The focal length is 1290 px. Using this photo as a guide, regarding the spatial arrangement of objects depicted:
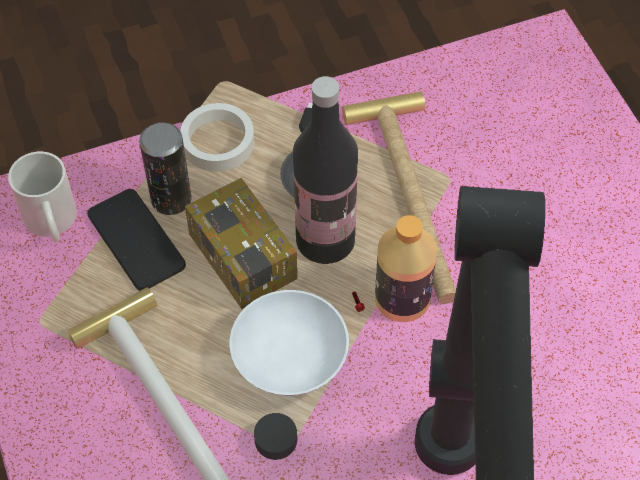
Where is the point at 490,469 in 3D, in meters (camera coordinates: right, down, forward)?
(0.132, 0.178, 1.004)

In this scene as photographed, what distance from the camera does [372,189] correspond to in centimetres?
170.1

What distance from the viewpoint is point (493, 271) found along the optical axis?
1005mm

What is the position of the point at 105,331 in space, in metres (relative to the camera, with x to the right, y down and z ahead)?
(-0.260, 0.111, 1.569)

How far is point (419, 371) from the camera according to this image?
5.101 ft

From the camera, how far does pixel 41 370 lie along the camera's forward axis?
1.557 m

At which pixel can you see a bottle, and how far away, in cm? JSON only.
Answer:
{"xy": [325, 180], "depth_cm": 148.7}

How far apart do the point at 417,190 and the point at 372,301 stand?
0.165m

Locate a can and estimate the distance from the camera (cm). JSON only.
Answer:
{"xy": [165, 168], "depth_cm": 159.0}

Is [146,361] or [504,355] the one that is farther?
[146,361]

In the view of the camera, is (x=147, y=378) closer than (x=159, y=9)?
Yes

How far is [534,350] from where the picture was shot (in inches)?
61.80

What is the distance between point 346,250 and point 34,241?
0.400 meters

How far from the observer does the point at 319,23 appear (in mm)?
2985

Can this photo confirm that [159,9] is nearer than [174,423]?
No

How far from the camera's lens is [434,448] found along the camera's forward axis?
1.462 m

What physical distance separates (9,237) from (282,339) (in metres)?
0.384

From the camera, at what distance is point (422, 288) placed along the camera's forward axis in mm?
1535

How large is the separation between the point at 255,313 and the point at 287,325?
0.143ft
